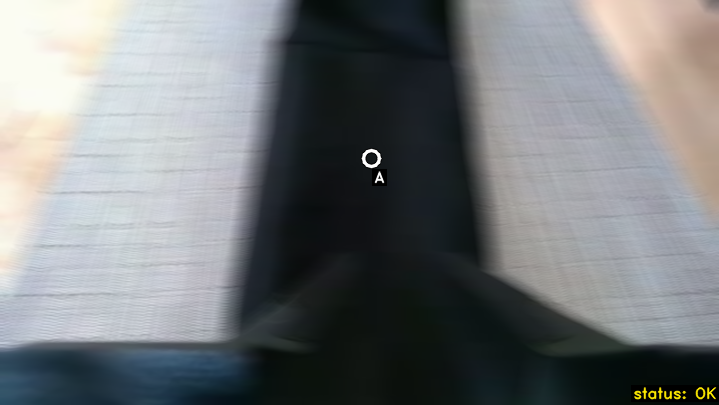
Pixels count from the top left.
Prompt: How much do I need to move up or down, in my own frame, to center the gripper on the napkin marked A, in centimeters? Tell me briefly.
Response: About 1.1 cm up.

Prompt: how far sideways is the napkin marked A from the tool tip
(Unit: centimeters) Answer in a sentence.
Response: It comes to 0.6 cm to the left.

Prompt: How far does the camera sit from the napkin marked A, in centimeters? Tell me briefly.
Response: Maybe 20.3 cm.

